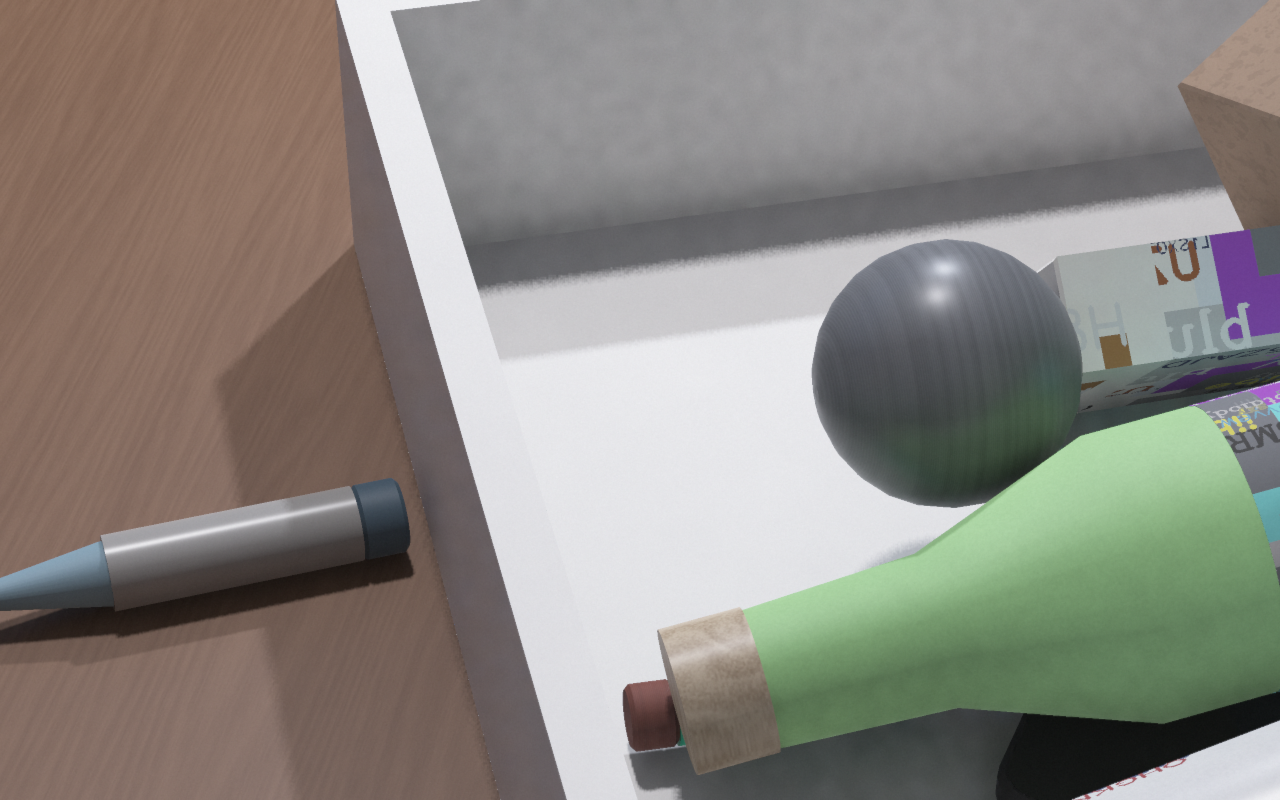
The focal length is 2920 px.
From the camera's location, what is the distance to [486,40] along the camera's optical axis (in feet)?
2.34

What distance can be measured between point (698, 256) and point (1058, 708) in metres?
0.21

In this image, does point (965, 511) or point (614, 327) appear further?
point (614, 327)

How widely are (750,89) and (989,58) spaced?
2.50 inches

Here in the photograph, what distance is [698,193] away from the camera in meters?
0.76

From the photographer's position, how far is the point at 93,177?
0.78m

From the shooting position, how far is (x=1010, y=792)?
589 mm

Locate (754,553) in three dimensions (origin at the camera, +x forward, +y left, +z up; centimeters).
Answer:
(65.7, -2.6, -3.5)

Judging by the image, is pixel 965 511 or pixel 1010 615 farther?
pixel 965 511

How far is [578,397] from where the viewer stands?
0.70m

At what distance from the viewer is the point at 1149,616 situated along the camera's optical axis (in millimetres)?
560

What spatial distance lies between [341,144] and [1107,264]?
24.8cm

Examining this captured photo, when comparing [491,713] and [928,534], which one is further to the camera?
[928,534]

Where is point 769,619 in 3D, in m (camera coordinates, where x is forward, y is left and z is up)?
(0.575, -0.025, -0.043)

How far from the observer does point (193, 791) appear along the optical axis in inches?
23.78

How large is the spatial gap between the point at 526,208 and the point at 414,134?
9.0 cm

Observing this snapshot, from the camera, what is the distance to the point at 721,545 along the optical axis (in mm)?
659
